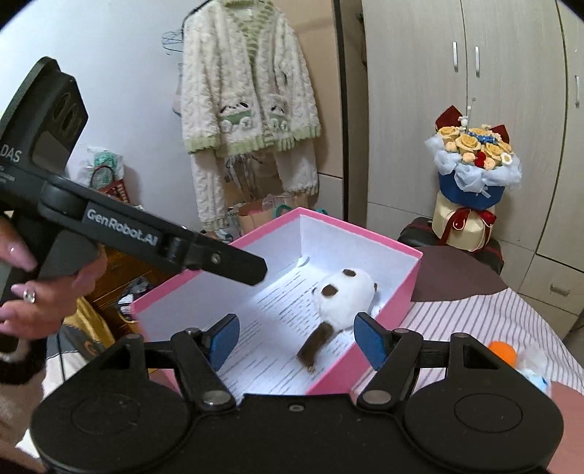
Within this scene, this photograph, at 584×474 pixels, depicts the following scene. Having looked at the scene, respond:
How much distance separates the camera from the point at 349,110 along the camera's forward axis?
40.39 inches

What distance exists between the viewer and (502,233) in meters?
0.741

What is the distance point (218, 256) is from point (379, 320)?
0.171 meters

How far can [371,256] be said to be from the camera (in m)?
0.357

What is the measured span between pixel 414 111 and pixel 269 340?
0.831m

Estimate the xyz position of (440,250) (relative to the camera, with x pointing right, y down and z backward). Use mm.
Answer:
(295, -14, -499)

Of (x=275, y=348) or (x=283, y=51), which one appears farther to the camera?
(x=283, y=51)

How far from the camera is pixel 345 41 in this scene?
2.782ft

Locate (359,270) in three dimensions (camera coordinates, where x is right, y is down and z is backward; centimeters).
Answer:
(8.3, 1.7, -34.6)

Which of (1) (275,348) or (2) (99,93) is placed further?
(2) (99,93)

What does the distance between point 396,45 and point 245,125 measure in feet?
1.969

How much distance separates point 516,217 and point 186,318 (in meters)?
0.974

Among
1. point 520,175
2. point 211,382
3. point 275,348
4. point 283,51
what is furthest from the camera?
point 283,51

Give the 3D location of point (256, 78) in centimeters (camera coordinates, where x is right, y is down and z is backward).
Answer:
(-14.4, -66.3, -84.0)

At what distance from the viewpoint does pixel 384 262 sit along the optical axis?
1.131ft

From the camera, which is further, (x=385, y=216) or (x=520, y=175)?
(x=385, y=216)

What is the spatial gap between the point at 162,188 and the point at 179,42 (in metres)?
0.805

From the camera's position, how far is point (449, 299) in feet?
1.217

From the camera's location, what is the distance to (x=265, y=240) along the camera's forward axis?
386 millimetres

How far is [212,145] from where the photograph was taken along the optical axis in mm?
820

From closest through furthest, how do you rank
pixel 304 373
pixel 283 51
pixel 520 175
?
pixel 304 373
pixel 520 175
pixel 283 51

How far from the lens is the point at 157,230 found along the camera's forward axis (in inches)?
4.05

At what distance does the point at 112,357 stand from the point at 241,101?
3.152 feet
